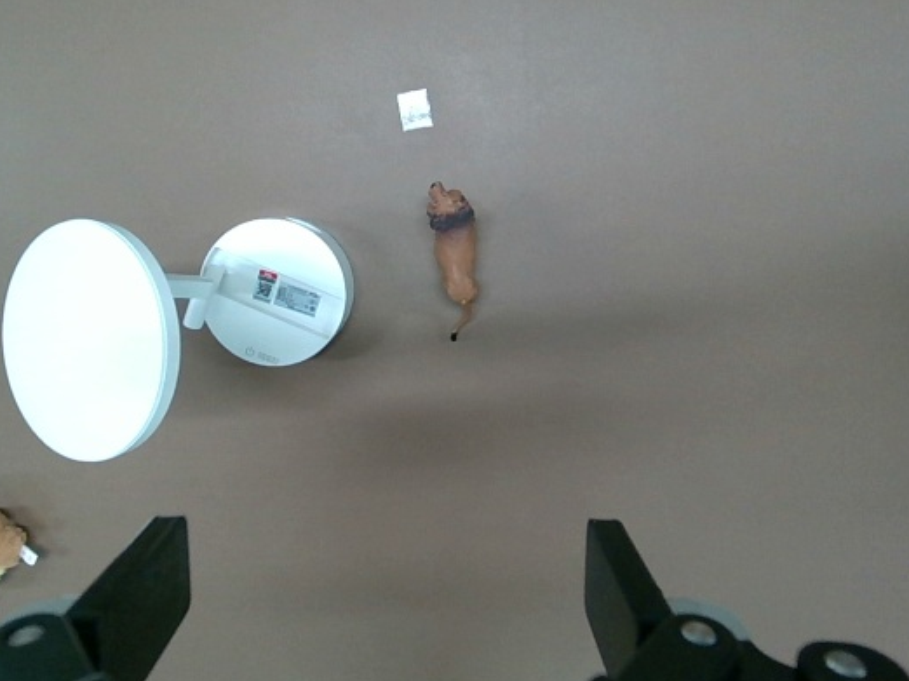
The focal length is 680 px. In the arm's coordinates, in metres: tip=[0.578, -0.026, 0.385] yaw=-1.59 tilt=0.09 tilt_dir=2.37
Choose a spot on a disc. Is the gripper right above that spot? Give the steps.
Disc: at (87, 338)
Going straight down, the gripper lands at: (446, 290)
Error right in the picture ≈ -0.163 m
Error up in the picture ≈ 0.013 m (measured in the arm's xy plane; from this camera angle, the point appears below the landing spot)
Picture right, in the arm's axes = (cos(yaw), sin(yaw)) = (cos(-1.59), sin(-1.59)) = (-0.019, -1.000)
Picture up, in the arm's axes = (-sin(yaw), cos(yaw)) = (1.000, -0.019)
Move = error right × picture right + error up × picture up = -0.163 × (-0.019, -1.000) + 0.013 × (1.000, -0.019) = (0.016, 0.163) m
Goal = tip + move = (0.578, -0.026) + (0.016, 0.163) = (0.594, 0.137) m
Distance to move = √(0.016² + 0.163²) = 0.164 m
Lined up (within 0.02 m)? 0.164 ≥ 0.02, so no
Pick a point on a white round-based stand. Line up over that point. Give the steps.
White round-based stand: at (276, 291)
Going straight down, the gripper lands at: (446, 290)
Error right in the picture ≈ -0.135 m
Error up in the picture ≈ -0.002 m
Picture right, in the arm's axes = (cos(yaw), sin(yaw)) = (cos(-1.59), sin(-1.59)) = (-0.019, -1.000)
Picture up, in the arm's axes = (-sin(yaw), cos(yaw)) = (1.000, -0.019)
Move = error right × picture right + error up × picture up = -0.135 × (-0.019, -1.000) + (-0.002) × (1.000, -0.019) = (0.001, 0.135) m
Goal = tip + move = (0.578, -0.026) + (0.001, 0.135) = (0.579, 0.109) m
Distance to move = √(0.001² + 0.135²) = 0.135 m
Lined up to begin with (within 0.02 m)? 0.135 ≥ 0.02, so no
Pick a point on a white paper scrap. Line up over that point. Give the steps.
White paper scrap: at (417, 110)
Going straight down, the gripper lands at: (446, 290)
Error right in the picture ≈ -0.024 m
Error up in the picture ≈ 0.139 m
Picture right, in the arm's axes = (cos(yaw), sin(yaw)) = (cos(-1.59), sin(-1.59)) = (-0.019, -1.000)
Picture up, in the arm's axes = (-sin(yaw), cos(yaw)) = (1.000, -0.019)
Move = error right × picture right + error up × picture up = -0.024 × (-0.019, -1.000) + 0.139 × (1.000, -0.019) = (0.139, 0.021) m
Goal = tip + move = (0.578, -0.026) + (0.139, 0.021) = (0.717, -0.005) m
Distance to move = √(0.139² + 0.021²) = 0.141 m
Lined up to begin with (within 0.02 m)? 0.141 ≥ 0.02, so no
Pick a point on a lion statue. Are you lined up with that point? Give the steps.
Lion statue: at (457, 251)
Going straight down, the gripper lands at: (446, 290)
Error right in the picture ≈ 0.008 m
Error up in the picture ≈ 0.031 m
Picture right, in the arm's axes = (cos(yaw), sin(yaw)) = (cos(-1.59), sin(-1.59)) = (-0.019, -1.000)
Picture up, in the arm's axes = (-sin(yaw), cos(yaw)) = (1.000, -0.019)
Move = error right × picture right + error up × picture up = 0.008 × (-0.019, -1.000) + 0.031 × (1.000, -0.019) = (0.031, -0.009) m
Goal = tip + move = (0.578, -0.026) + (0.031, -0.009) = (0.609, -0.035) m
Distance to move = √(0.031² + (-0.009)²) = 0.032 m
Lined up (within 0.02 m)? 0.032 ≥ 0.02, so no
